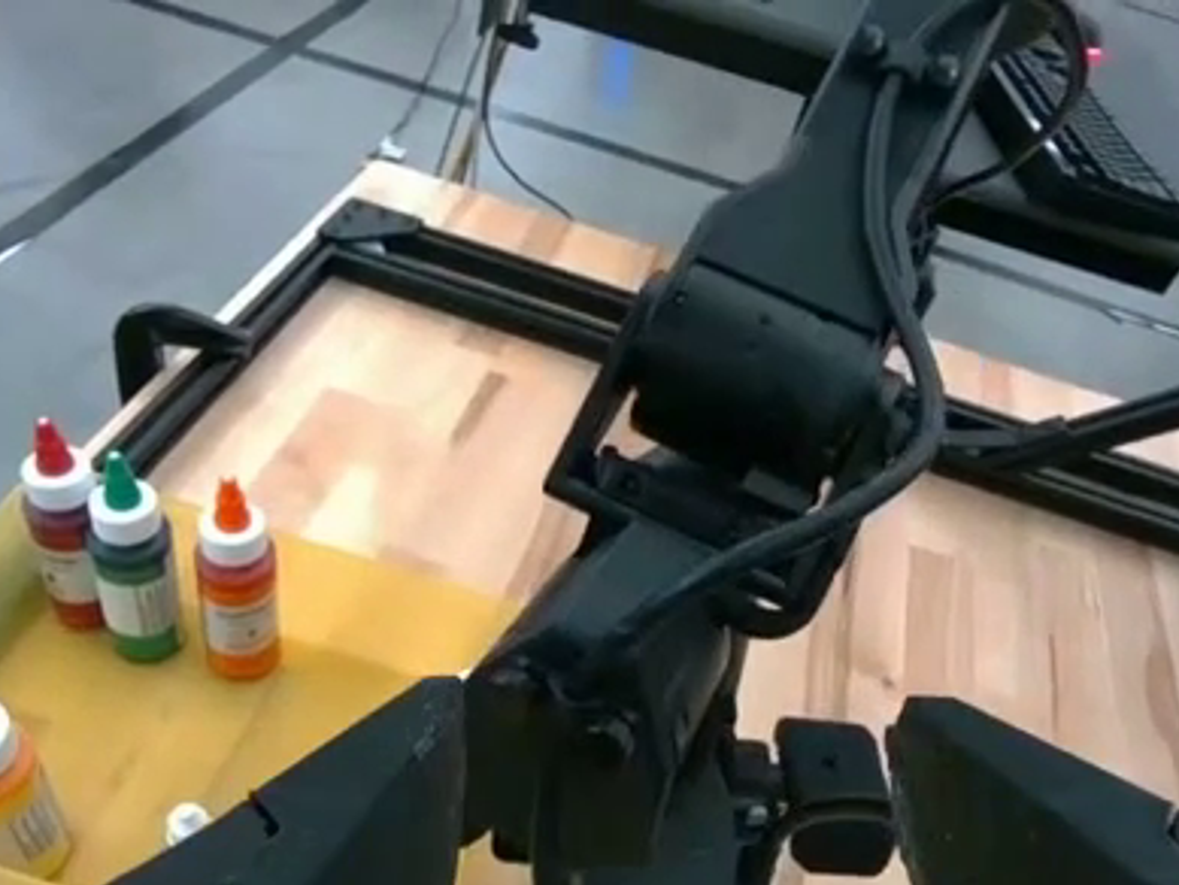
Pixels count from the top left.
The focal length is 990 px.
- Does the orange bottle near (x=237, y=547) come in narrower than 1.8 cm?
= no
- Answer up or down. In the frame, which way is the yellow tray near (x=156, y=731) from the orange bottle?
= down
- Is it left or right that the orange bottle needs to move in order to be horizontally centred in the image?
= right
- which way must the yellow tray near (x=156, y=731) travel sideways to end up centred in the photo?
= right
